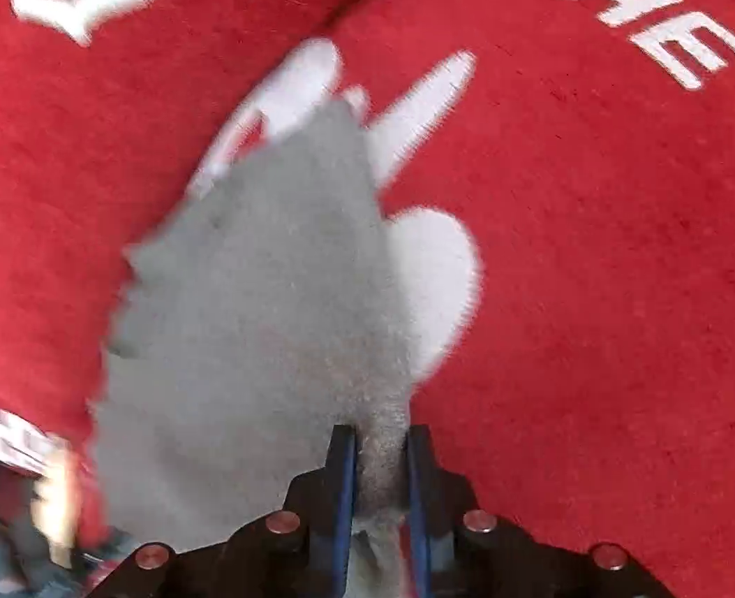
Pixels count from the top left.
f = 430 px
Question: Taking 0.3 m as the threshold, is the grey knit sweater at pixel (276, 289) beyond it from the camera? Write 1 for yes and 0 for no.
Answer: 0

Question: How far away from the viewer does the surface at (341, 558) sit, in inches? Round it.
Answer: Estimated at 3 in.

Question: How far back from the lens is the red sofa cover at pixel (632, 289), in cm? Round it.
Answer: Close to 10 cm.

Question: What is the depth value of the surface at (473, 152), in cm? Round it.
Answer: It's about 14 cm away.

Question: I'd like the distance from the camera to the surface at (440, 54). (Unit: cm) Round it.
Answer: Around 16 cm.

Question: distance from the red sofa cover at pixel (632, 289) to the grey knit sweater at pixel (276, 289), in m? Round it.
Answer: The distance is about 0.14 m.

